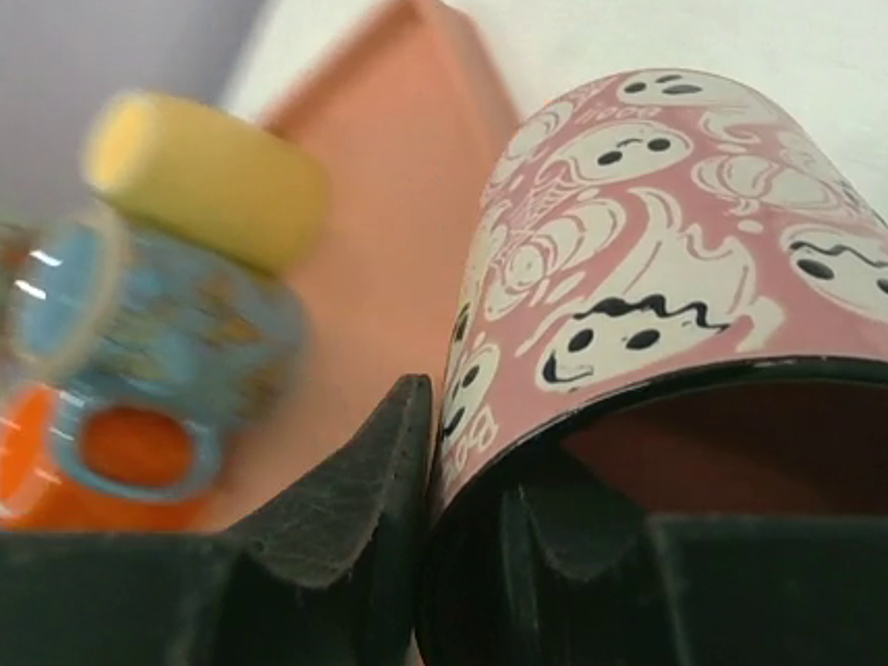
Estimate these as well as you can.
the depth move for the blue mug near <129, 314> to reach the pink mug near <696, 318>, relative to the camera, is closer
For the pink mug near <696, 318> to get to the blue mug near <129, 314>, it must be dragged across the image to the left.
